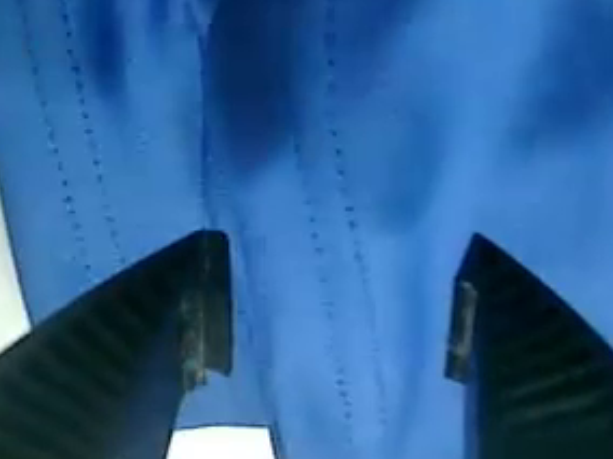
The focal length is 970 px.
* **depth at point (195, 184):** 15.2cm
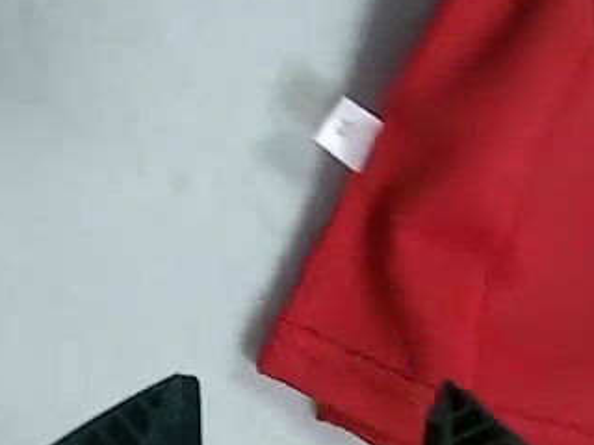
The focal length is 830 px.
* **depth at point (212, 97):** 24.0cm
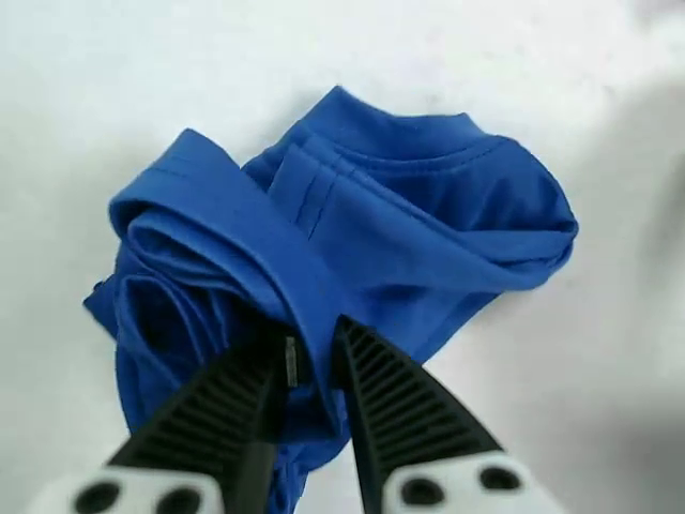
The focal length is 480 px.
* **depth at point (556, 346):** 21.8cm
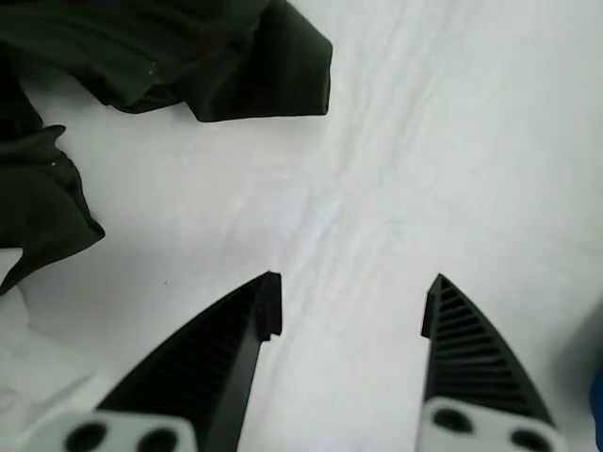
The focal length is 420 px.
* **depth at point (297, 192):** 17.9cm
